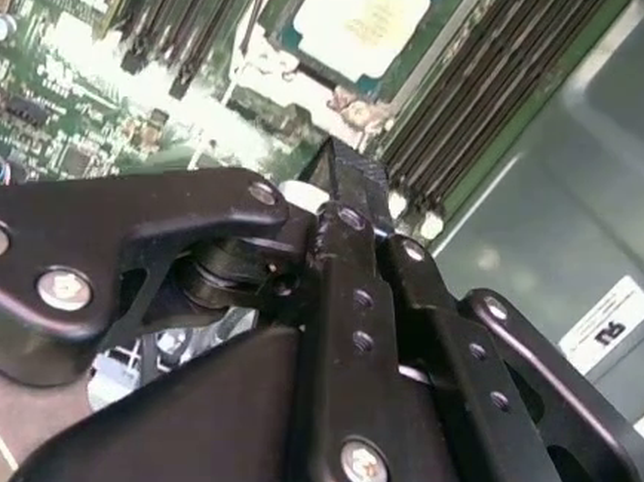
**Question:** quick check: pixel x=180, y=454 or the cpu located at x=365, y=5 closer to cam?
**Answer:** pixel x=180, y=454

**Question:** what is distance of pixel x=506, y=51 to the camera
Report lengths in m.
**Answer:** about 0.241 m

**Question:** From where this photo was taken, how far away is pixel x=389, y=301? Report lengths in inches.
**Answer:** about 4.0 in

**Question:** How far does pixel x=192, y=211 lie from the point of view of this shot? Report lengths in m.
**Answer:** about 0.101 m

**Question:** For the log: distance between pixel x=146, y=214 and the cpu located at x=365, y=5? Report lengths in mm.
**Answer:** about 166 mm

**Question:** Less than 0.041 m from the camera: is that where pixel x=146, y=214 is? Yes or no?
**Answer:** no

